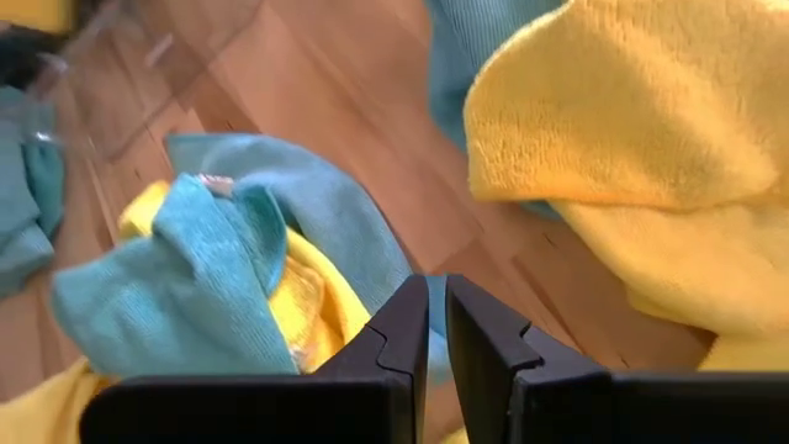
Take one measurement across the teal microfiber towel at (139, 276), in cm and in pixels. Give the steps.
Real span ≈ 13.7 cm
Edge pixels: (55, 278), (281, 273)
Span in pixels = √((281 - 55)² + (278 - 273)²) = 226 px
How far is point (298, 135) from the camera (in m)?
0.30
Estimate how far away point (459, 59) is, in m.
0.22
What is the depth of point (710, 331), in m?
0.18
